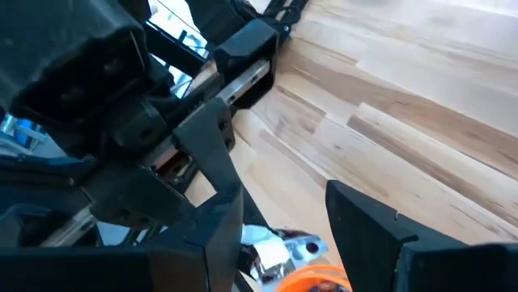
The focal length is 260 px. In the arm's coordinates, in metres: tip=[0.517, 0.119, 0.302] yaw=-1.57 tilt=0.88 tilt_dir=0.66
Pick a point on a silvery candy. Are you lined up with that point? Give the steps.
Silvery candy: pixel (277, 244)
Spot straight below the gripper: (411, 216)
Gap right in the picture: about -0.001 m
Gap up in the picture: about -0.020 m
Picture right, in the arm's axes = (cos(yaw), sin(yaw)) = (cos(-1.57), sin(-1.57)) = (0.001, -1.000)
Picture up, in the arm's axes = (-sin(yaw), cos(yaw)) = (1.000, 0.001)
Move = gap right * picture right + gap up * picture up = -0.001 * (0.001, -1.000) + (-0.020) * (1.000, 0.001) = (-0.020, 0.001) m
Goal = tip + move = (0.517, 0.119) + (-0.020, 0.001) = (0.497, 0.120) m
Length of the move = sqrt((-0.020)^2 + 0.001^2) = 0.02002 m
Lined up (within 0.02 m)? 0.02002 >= 0.02, so no
